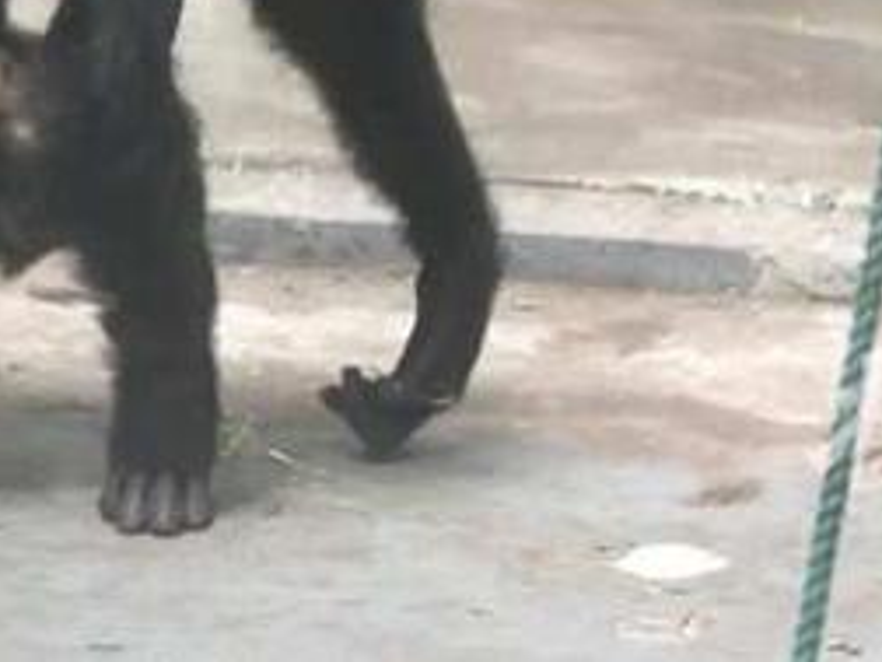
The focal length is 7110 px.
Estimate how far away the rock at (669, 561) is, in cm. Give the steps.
Endpoints: (610, 563), (729, 563)
True span ≈ 13.2 cm
Apparent span = 729 − 610 = 119 px
Distance = focal length × true span / apparent span = 7110 × 13.2 / 119 = 788.7 cm
